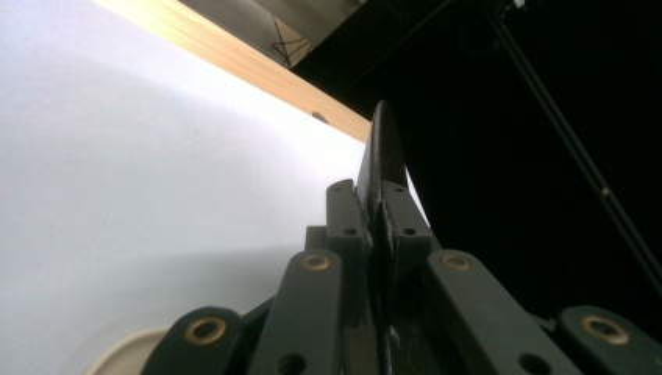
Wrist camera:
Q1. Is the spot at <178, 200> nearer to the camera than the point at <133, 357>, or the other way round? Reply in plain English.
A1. The point at <133, 357> is nearer the lens.

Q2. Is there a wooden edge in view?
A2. Yes, a light wooden edge runs along the top of the white surface.

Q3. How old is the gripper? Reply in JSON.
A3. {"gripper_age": null, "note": "can't be told from the photo"}

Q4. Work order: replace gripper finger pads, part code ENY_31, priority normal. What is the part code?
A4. The part code is ENY_31.

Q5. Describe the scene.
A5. A dark gripper with brass-coloured pivots points away from the camera over a white surface with a light wooden edge. The right side is mostly black, and part of a pale rounded object shows at the bottom left.

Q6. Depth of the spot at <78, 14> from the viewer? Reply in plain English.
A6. It's about 230 mm away.

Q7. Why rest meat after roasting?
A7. Resting lets the juices settle back into the meat so fewer run out when it is cut.

